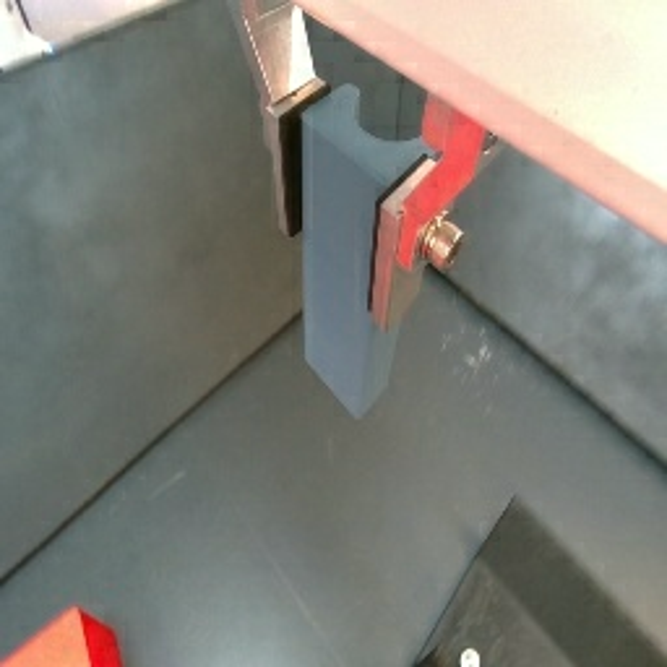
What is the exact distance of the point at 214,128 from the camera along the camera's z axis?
32.5cm

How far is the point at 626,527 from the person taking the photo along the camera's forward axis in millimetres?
293

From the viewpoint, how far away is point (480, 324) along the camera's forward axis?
37.9 centimetres

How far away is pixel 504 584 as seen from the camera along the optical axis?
26.6 centimetres

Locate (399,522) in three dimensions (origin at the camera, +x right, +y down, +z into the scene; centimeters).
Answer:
(5.3, 10.2, 29.1)

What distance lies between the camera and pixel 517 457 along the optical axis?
31.7 cm

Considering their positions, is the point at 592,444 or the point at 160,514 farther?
the point at 592,444

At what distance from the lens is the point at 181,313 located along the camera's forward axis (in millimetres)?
316

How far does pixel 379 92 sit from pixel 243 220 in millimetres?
180

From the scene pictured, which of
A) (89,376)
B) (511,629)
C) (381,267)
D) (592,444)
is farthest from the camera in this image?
(592,444)

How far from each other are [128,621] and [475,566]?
0.749ft

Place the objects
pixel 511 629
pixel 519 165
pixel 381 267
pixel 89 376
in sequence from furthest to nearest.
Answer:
1. pixel 519 165
2. pixel 89 376
3. pixel 511 629
4. pixel 381 267

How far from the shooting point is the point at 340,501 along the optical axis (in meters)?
0.298

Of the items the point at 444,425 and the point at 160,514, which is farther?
the point at 444,425

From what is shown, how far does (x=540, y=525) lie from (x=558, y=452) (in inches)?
3.25

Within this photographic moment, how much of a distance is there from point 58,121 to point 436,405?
31.9cm

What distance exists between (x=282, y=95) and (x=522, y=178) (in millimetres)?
308

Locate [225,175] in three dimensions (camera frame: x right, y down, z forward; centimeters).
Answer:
(-8.2, -9.6, 33.0)

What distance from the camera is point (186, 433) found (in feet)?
1.051

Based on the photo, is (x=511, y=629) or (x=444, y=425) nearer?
(x=511, y=629)

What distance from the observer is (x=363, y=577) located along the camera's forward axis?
0.899ft

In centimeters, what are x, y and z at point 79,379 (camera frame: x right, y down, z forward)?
(-17.2, 2.4, 28.1)

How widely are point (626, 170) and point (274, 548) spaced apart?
270 millimetres
